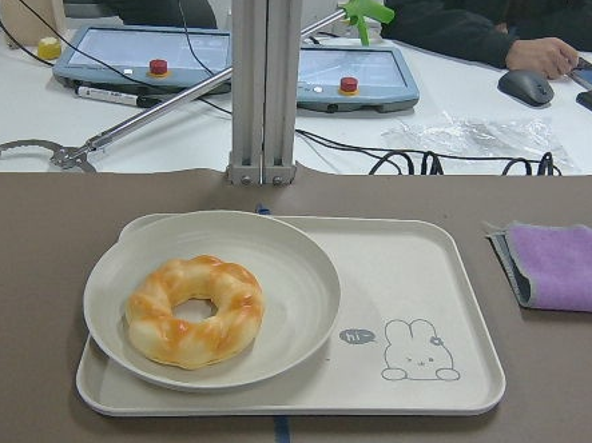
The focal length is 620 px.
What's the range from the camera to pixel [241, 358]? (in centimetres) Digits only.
45.8

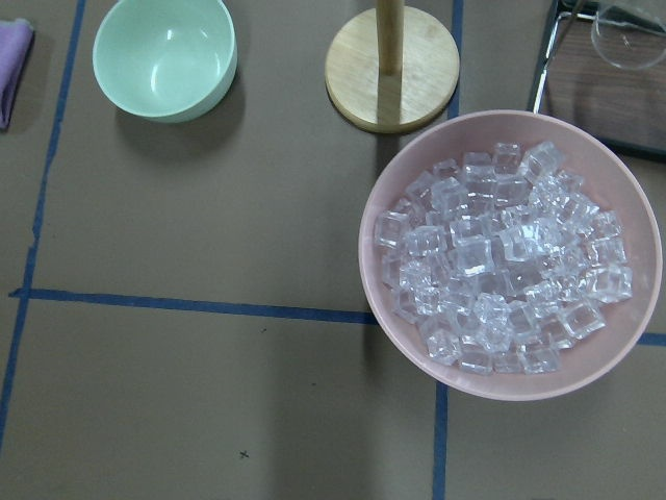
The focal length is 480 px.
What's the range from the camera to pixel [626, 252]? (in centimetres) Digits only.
34.9

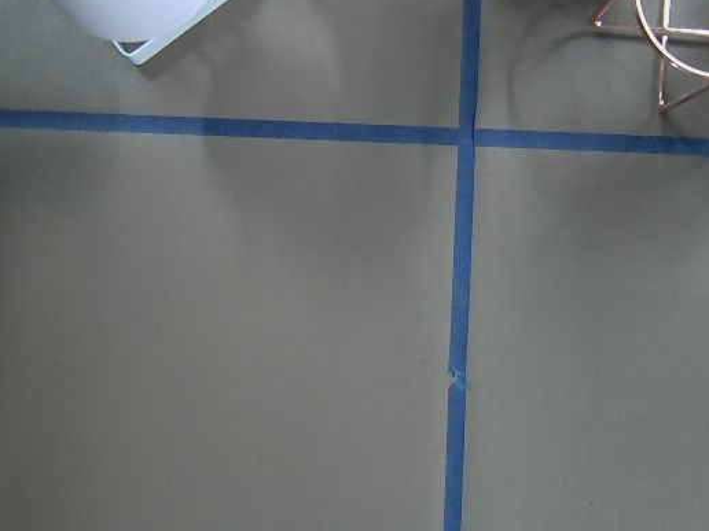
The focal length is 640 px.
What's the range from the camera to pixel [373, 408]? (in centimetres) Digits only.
35.6

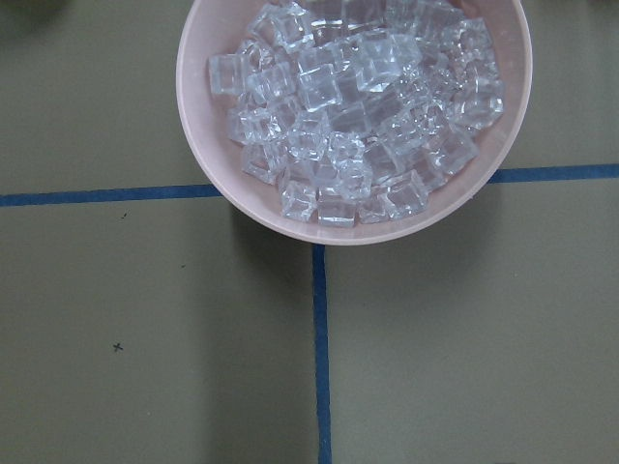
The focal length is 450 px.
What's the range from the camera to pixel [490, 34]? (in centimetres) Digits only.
27.4

